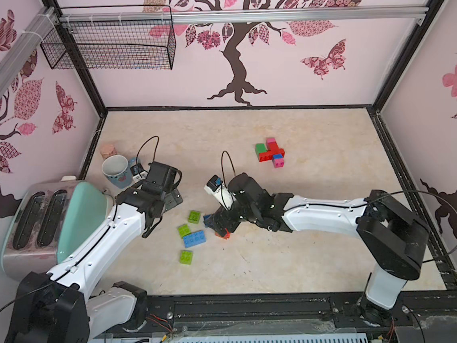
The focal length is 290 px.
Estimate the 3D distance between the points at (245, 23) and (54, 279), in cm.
88.0
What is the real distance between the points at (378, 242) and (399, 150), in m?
0.83
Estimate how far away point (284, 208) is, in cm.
63.2
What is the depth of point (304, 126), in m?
1.17
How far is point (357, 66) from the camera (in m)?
1.16
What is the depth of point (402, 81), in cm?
112.7
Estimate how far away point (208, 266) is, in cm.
84.0
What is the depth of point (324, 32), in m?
1.03
